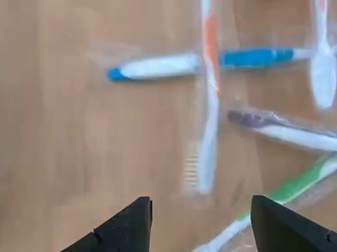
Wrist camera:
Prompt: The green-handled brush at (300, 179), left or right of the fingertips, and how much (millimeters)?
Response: 62mm right or so.

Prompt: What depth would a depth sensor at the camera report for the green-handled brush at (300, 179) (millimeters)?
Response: I'd say 158mm.

